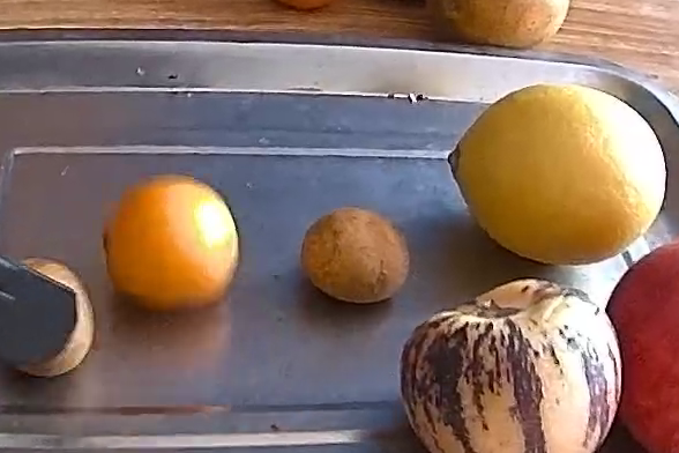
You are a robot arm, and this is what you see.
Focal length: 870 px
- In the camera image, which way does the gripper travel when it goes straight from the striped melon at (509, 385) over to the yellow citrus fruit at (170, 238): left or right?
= left
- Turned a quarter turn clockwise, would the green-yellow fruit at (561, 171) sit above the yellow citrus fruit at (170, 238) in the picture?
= no
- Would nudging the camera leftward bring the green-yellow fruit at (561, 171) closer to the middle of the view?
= no
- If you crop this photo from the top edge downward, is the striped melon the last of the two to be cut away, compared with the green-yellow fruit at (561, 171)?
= yes
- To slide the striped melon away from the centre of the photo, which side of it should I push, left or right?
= left
